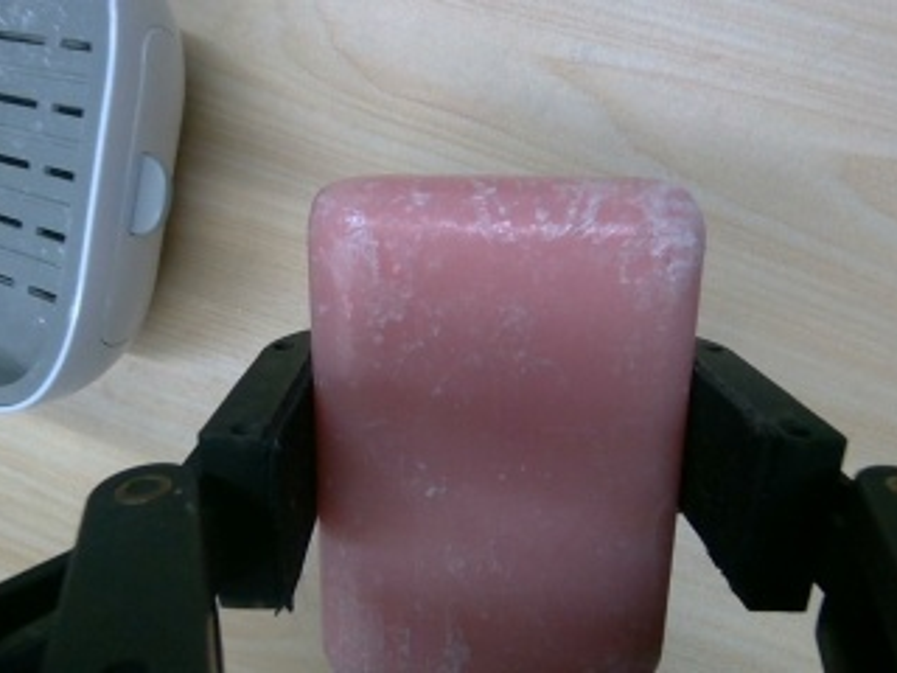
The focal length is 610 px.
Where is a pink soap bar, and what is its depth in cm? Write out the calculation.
Location: (508, 287)
Edges: (320, 424), (682, 424)
Apparent size = 682 - 320 = 362 px
Real size ~ 4.7 cm
Distance = focal length * real size / apparent size = 610 * 4.7 / 362 = 7.9 cm
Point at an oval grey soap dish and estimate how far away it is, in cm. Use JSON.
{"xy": [37, 93], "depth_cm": 16.3}
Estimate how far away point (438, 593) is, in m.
0.082
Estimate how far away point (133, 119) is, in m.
0.141
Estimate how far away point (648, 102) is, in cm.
17.4
